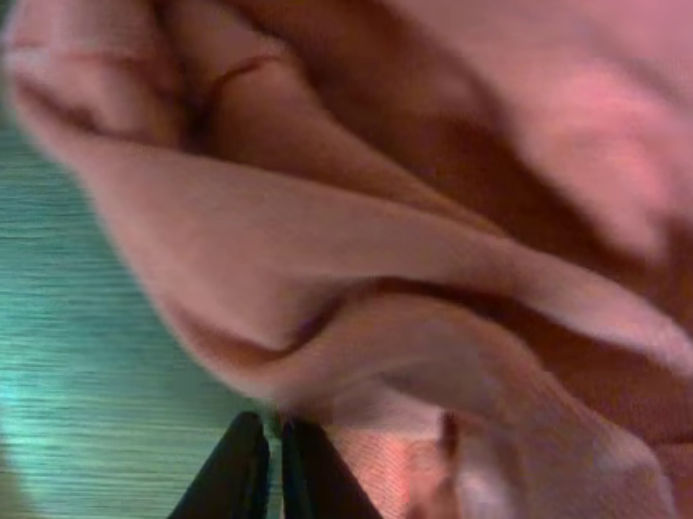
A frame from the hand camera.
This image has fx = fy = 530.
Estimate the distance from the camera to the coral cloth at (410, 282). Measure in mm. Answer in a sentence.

The camera is 83 mm from the coral cloth at (410, 282).

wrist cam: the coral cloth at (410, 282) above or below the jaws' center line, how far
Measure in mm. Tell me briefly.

Approximately 32 mm up.

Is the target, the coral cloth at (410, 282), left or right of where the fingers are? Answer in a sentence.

The answer is right.

